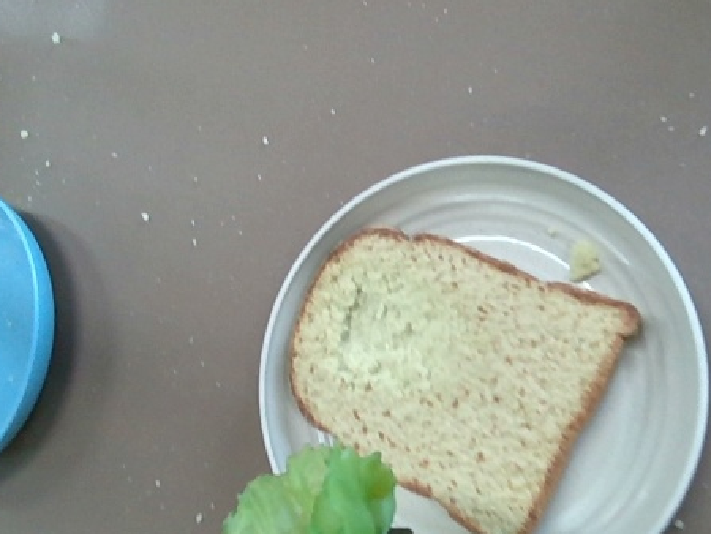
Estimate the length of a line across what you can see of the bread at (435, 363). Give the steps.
Real span ≈ 13.9 cm
Endpoints: (306, 297), (577, 436)
Span in the image = √((577 - 306)² + (436 - 297)²) = 305 px
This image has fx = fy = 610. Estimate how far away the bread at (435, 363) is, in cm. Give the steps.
Distance from the camera = focal length · real span / span in the image = 610 · 13.9 / 305 = 27.8 cm
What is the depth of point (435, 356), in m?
0.269
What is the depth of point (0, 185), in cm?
43.0
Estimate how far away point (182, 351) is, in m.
0.352
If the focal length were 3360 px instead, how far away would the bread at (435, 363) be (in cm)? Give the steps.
Distance from the camera = focal length · real span / span in the image = 3360 · 13.9 / 305 = 153.1 cm
